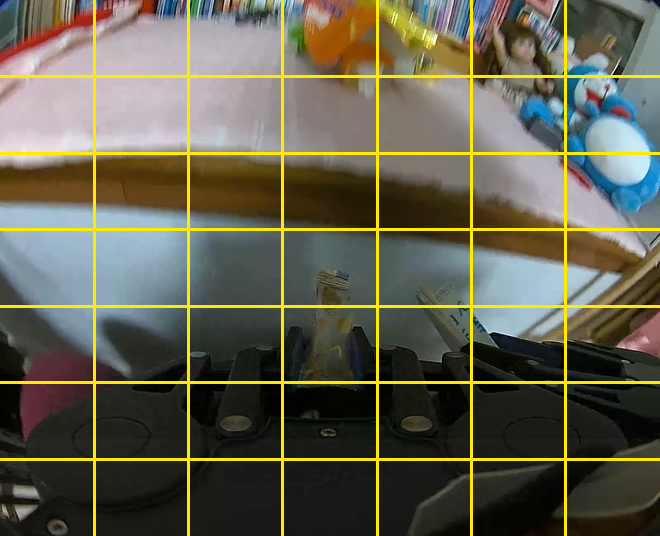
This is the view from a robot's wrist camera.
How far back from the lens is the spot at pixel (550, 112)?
43.9 centimetres
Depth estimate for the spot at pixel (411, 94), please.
31.5 centimetres
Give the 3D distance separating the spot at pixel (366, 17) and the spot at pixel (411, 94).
11.0 centimetres
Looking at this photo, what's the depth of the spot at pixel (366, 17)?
23.5 centimetres
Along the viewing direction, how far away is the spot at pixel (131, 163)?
16.6 centimetres
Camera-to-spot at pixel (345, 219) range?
25.3 centimetres
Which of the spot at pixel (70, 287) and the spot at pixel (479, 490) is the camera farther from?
the spot at pixel (70, 287)
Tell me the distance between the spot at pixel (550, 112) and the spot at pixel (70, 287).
87.1 centimetres
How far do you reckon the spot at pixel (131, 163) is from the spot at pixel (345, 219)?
17.0 centimetres
